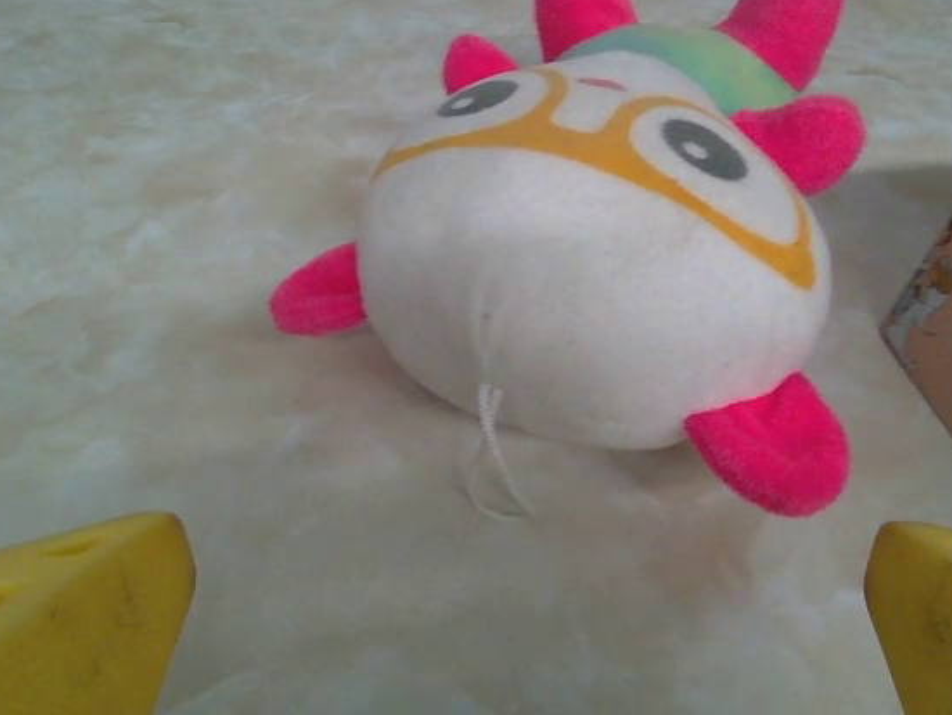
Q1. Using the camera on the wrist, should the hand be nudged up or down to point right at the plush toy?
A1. Up

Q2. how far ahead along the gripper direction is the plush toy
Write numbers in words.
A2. Fifty-seven millimetres

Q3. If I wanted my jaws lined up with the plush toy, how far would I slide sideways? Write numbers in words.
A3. Right by twelve millimetres

